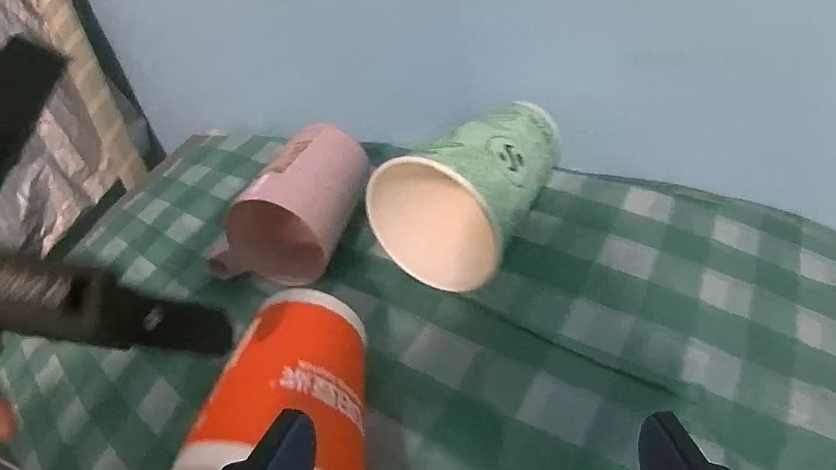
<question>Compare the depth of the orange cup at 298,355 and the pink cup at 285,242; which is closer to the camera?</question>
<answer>orange cup</answer>
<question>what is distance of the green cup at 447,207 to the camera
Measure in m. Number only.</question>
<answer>0.308</answer>
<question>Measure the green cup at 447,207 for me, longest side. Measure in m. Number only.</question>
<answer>0.123</answer>
